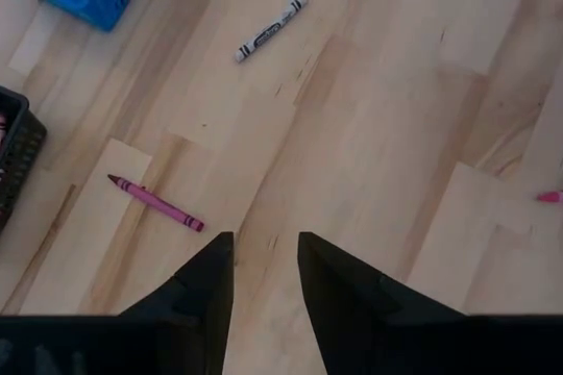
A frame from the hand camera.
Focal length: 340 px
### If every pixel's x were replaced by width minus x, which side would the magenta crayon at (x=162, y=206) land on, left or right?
Right.

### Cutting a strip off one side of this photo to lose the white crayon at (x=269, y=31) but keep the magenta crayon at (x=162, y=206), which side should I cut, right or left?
Right.

